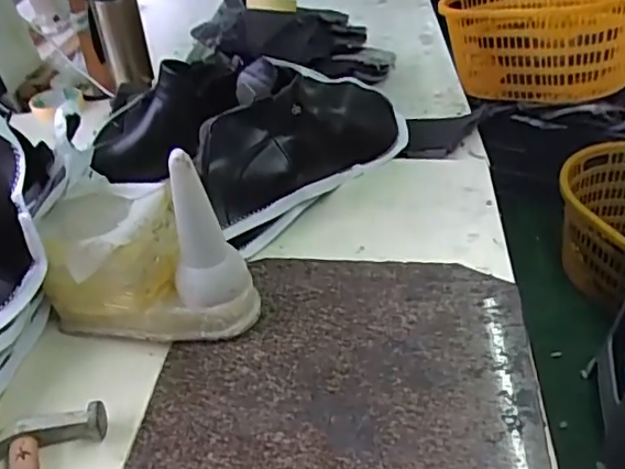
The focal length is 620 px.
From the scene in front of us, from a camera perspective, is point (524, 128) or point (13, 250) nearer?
point (13, 250)

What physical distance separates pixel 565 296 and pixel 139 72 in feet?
4.084

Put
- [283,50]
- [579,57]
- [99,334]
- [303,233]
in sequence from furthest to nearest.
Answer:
[579,57], [283,50], [303,233], [99,334]

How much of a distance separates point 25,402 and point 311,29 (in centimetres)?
73.7

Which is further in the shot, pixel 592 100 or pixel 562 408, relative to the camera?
pixel 592 100

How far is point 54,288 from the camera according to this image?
2.043 ft

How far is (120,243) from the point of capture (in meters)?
0.556

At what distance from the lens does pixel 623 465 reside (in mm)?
1225

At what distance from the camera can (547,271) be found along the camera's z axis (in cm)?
173.9

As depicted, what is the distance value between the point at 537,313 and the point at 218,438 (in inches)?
51.53

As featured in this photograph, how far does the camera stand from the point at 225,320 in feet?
1.982

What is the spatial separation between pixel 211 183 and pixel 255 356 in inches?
9.09

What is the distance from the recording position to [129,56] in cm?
107.5

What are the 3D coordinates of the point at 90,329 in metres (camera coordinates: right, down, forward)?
(-0.227, 0.098, 0.640)

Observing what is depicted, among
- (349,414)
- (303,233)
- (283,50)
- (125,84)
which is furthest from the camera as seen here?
(125,84)

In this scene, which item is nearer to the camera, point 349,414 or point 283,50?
point 349,414

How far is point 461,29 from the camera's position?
6.960ft

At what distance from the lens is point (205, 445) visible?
0.522 m

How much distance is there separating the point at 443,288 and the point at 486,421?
0.540 feet

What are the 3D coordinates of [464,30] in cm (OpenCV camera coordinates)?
(52.6, -70.4, 215.1)

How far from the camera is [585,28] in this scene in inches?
72.77

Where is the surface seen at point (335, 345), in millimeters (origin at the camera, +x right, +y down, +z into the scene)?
(22, 107, 603)

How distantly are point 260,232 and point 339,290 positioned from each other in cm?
14.1
